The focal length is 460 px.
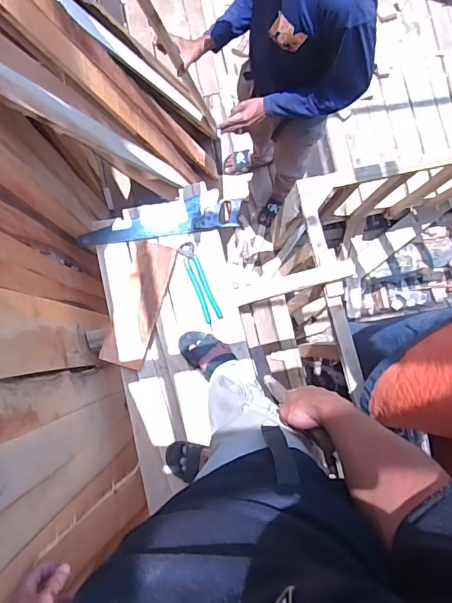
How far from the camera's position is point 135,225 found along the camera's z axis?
1385mm

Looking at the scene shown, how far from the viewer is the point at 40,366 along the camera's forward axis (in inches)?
39.17

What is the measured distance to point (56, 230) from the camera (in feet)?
4.217

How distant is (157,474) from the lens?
1.288 m

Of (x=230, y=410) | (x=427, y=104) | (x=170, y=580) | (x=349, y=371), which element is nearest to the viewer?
(x=170, y=580)

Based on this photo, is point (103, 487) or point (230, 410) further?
point (103, 487)

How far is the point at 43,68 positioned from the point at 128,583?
117.4 centimetres

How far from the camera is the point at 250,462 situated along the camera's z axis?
0.523 m

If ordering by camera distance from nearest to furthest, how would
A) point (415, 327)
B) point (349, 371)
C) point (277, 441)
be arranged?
1. point (277, 441)
2. point (415, 327)
3. point (349, 371)

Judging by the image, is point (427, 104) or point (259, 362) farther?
point (427, 104)

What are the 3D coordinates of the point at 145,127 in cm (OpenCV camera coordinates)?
(-24.0, -52.2, 135.2)

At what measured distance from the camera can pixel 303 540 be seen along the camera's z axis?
35.2 centimetres

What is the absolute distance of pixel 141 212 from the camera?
1388 mm

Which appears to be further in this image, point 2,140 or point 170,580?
point 2,140

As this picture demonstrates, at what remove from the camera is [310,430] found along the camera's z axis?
626 millimetres

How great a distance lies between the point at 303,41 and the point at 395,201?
1324 mm

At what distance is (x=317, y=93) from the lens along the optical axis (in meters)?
1.190

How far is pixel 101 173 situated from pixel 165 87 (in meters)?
0.575

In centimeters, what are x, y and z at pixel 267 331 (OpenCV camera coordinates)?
(19.3, 13.6, 217.0)

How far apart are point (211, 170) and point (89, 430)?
134.9cm

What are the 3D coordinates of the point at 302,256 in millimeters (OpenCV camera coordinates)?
(266, -160, 1619)

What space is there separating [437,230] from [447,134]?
58.5 cm

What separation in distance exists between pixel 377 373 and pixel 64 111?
95.2 centimetres
